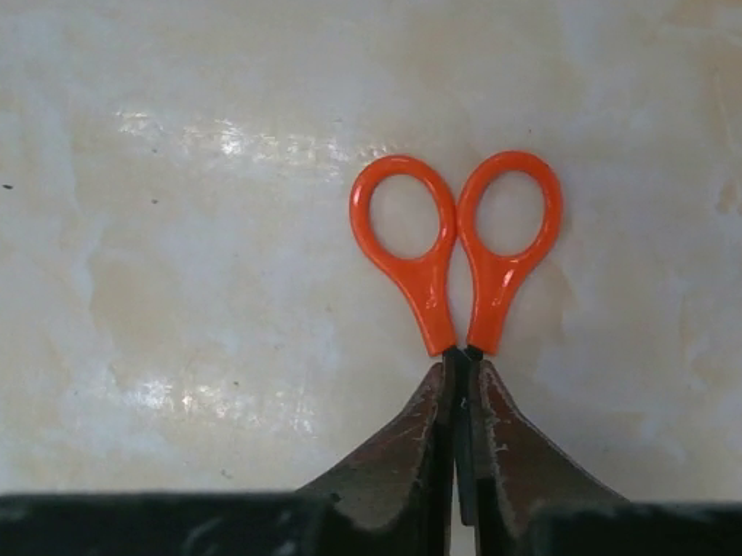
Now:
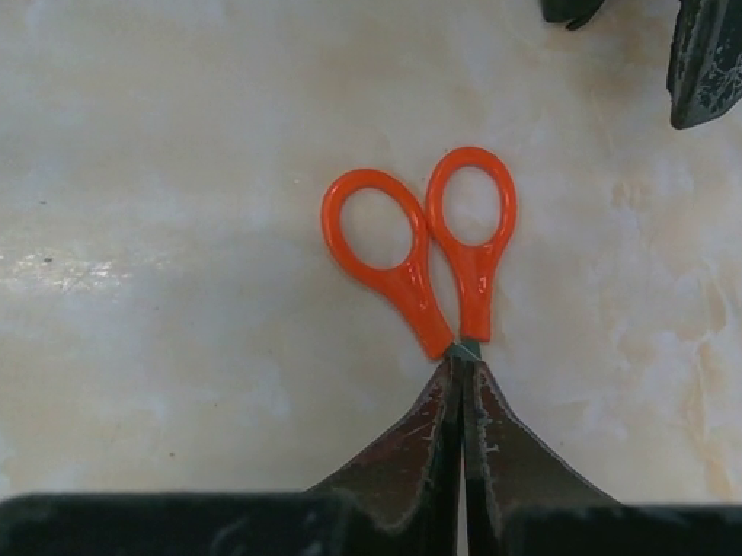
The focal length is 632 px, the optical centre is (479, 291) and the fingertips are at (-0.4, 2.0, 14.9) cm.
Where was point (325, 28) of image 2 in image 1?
out of view
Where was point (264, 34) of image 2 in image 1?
out of view
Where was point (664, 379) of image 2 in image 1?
out of view
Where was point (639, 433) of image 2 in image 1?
[701, 458]
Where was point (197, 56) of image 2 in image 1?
[292, 19]
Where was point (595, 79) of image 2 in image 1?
[725, 59]
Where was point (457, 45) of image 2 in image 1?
[561, 17]
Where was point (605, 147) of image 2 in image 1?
[722, 140]
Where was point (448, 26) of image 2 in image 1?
out of view
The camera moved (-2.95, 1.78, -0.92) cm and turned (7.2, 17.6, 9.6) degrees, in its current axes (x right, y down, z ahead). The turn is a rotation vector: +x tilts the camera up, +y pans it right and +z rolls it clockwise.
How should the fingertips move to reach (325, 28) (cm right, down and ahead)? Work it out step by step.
Same point in image 1: out of view, so can't triangulate
Estimated depth ≈ 14.3 cm
Right of the camera = (x - centre x) · depth / focal length = (325 - 479) · 14.3 / 632 = -3.5 cm
Down from the camera = (y - centre y) · depth / focal length = (28 - 291) · 14.3 / 632 = -6.0 cm
From the fingertips = (right, down, depth) - fingertips = (-3.5, -6.0, 14.3) - (-0.4, 2.0, 14.9) = (-3.1, -8.0, -0.6) cm
Between the fingers? no
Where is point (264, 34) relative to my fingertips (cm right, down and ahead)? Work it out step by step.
Same point in image 1: out of view, so can't triangulate
Estimated depth ≈ 13.8 cm
Right of the camera = (x - centre x) · depth / focal length = (264 - 479) · 13.8 / 632 = -4.7 cm
Down from the camera = (y - centre y) · depth / focal length = (34 - 291) · 13.8 / 632 = -5.6 cm
From the fingertips = (right, down, depth) - fingertips = (-4.7, -5.6, 13.8) - (-0.4, 2.0, 14.9) = (-4.3, -7.6, -1.1) cm
Between the fingers? no
